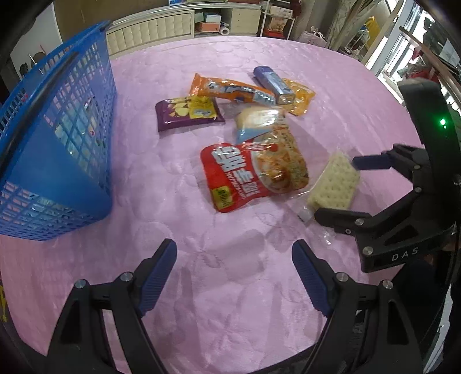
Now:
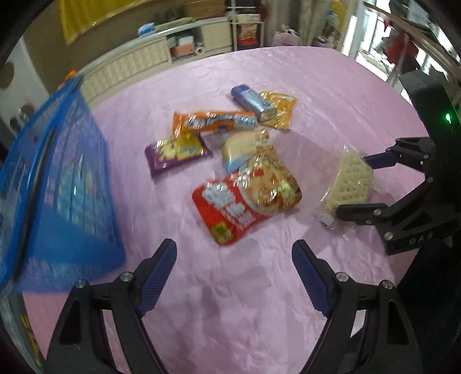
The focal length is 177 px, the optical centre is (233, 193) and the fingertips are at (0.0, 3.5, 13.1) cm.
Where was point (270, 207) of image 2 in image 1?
[276, 184]
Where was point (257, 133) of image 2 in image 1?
[274, 110]
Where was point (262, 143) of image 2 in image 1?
[279, 121]
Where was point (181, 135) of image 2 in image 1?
[197, 97]
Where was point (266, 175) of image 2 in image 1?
[279, 152]
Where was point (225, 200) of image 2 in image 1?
[234, 164]
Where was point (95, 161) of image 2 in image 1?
[102, 107]
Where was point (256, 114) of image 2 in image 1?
[275, 95]
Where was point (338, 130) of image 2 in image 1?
[349, 131]
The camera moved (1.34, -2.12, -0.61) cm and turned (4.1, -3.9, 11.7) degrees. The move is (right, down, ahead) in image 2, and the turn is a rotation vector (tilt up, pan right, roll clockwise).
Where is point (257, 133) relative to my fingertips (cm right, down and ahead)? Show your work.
Match in image 1: (274, 110)
Lens distortion: too large to triangulate
Depth by eye ≈ 19.8 cm
Right of the camera ≈ 2.8 cm
Down from the camera ≈ -7.1 cm
Offset = (right, down, depth) - fingertips = (2.8, -7.1, 19.8) - (0.0, 3.5, 13.1) = (2.8, -10.6, 6.7) cm
Is that point where the fingertips would close? no
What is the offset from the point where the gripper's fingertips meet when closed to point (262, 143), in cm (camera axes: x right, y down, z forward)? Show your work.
Match in image 1: (279, 121)
Lens distortion: too large to triangulate
Depth by eye ≈ 18.8 cm
Right of the camera ≈ 3.3 cm
Down from the camera ≈ -5.6 cm
Offset = (right, down, depth) - fingertips = (3.3, -5.6, 18.8) - (0.0, 3.5, 13.1) = (3.3, -9.1, 5.7) cm
Is that point where the fingertips would close? no
